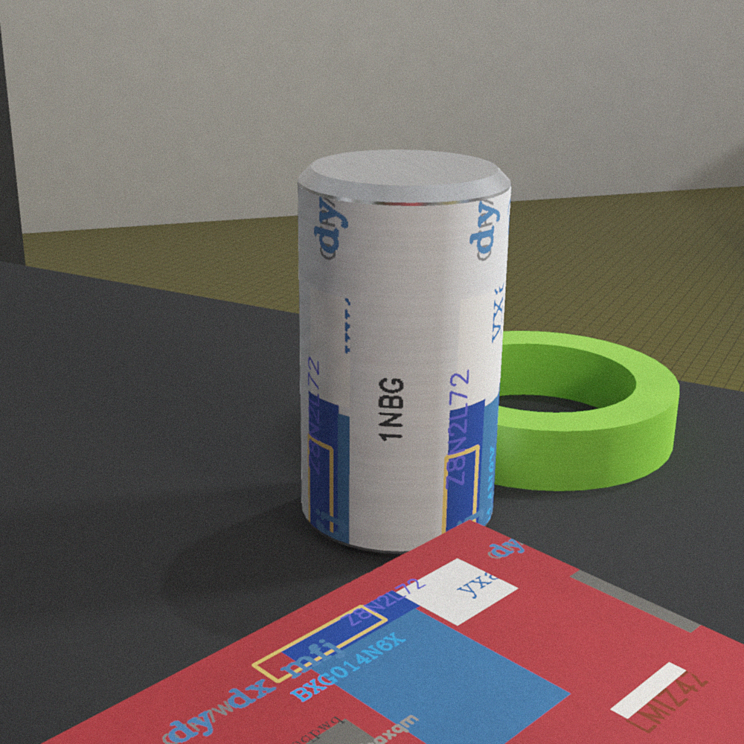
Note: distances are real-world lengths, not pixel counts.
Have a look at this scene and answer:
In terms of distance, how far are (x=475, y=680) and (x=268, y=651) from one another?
28 mm

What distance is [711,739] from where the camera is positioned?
0.448ft

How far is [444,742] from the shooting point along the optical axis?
0.445 feet

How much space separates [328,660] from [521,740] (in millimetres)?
29

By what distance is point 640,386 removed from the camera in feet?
1.443

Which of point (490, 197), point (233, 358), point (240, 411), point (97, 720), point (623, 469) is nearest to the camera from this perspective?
point (97, 720)

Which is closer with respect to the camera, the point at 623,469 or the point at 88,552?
the point at 88,552

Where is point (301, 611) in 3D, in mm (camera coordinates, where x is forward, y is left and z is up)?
(162, 10, -35)

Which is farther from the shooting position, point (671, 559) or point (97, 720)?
point (671, 559)

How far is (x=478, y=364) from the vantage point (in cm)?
34.4

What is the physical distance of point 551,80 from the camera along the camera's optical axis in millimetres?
3650

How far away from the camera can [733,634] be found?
0.325m

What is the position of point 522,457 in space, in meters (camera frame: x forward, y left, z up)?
(0.405, -0.055, -0.031)

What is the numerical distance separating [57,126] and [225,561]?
3.071 meters

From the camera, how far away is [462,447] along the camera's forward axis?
0.350 m

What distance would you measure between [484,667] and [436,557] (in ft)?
0.095

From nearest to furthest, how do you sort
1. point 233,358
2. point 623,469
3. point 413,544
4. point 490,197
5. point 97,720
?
1. point 97,720
2. point 490,197
3. point 413,544
4. point 623,469
5. point 233,358

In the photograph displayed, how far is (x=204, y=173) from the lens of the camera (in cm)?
339.0

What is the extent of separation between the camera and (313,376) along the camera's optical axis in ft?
1.151

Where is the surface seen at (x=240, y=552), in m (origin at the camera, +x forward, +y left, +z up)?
(0.364, 0.043, -0.059)

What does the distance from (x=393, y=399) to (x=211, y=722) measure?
0.669 feet

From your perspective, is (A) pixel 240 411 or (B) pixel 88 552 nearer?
(B) pixel 88 552

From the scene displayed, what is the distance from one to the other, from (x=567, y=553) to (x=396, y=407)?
3.15 inches
